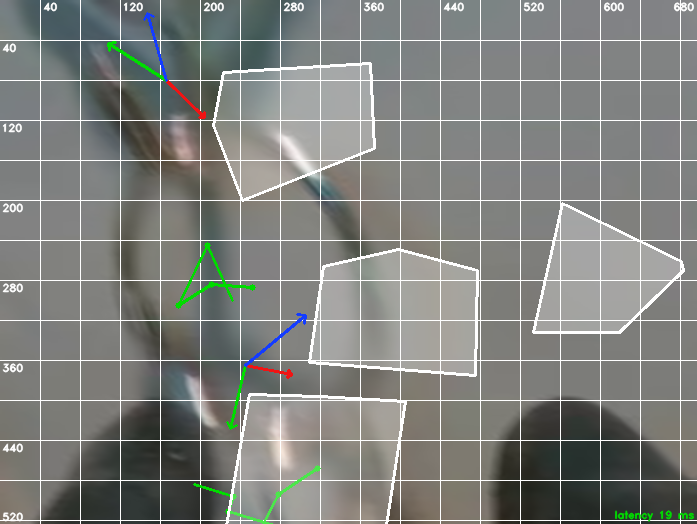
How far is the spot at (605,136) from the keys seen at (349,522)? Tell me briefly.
5.6 cm or so.

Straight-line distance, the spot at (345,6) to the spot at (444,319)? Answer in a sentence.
I get 3.8 cm.

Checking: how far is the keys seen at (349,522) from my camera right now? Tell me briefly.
Estimated at 12.9 cm.

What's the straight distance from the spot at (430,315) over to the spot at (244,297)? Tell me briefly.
Around 2.6 cm, point to point.

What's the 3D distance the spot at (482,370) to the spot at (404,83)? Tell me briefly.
Approximately 3.4 cm.

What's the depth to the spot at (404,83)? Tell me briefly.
Depth: 12.1 cm.

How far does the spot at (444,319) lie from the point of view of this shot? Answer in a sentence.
The camera is 12.1 cm from the spot at (444,319).

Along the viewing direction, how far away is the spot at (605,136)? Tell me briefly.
About 11.3 cm from the camera.

